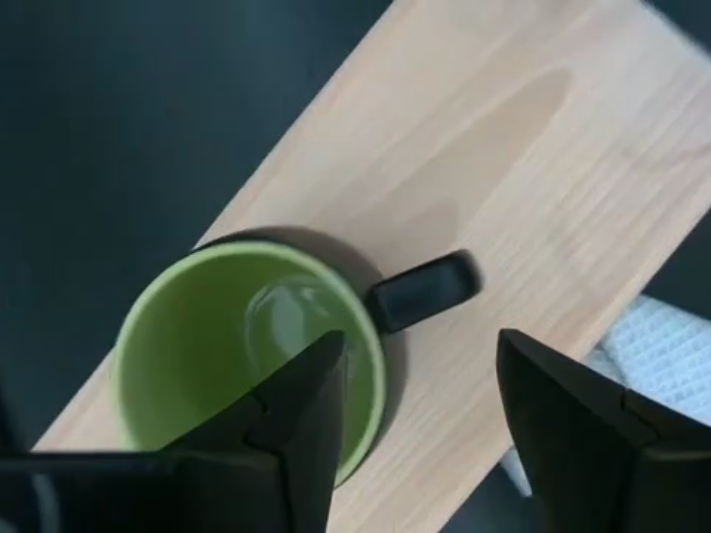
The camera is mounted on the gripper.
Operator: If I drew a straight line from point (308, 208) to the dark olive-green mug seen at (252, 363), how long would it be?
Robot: Approximately 8.6 cm
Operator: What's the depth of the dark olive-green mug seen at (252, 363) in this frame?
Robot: Approximately 25.2 cm
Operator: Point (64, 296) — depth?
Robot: Approximately 30.9 cm
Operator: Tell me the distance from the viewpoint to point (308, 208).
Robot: Approximately 25.2 cm
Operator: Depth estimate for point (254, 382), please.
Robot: Approximately 25.1 cm
